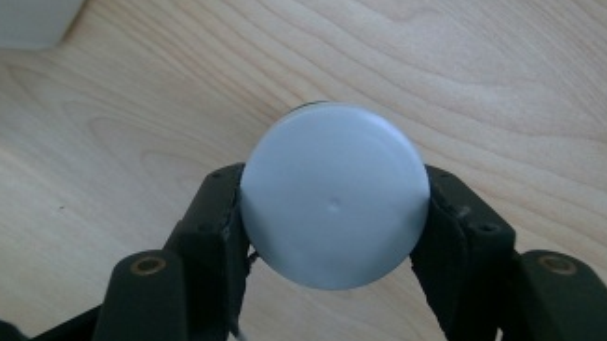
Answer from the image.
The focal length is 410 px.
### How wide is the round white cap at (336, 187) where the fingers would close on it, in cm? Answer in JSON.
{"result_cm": 4.1}

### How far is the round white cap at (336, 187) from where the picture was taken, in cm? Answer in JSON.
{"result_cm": 8.6}

